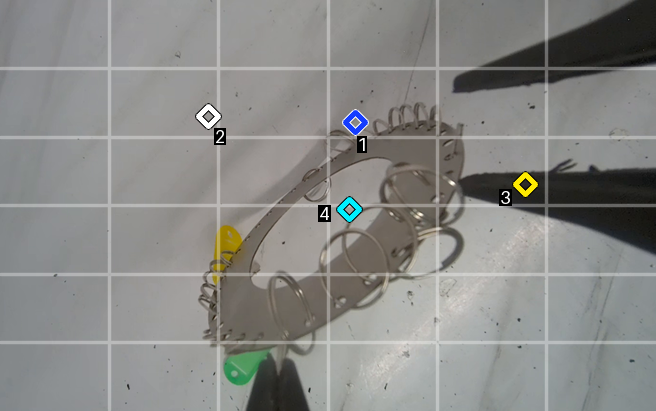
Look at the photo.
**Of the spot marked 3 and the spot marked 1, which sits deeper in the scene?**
spot marked 1

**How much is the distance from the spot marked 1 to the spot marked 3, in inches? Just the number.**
5.7

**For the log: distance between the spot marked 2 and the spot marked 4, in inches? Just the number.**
4.7

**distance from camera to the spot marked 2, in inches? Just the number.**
8.9

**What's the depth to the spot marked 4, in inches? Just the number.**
9.1

